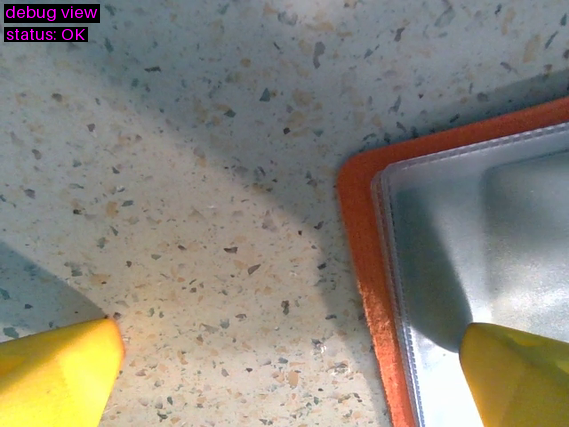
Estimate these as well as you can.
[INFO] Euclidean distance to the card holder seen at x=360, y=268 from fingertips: 3 centimetres.
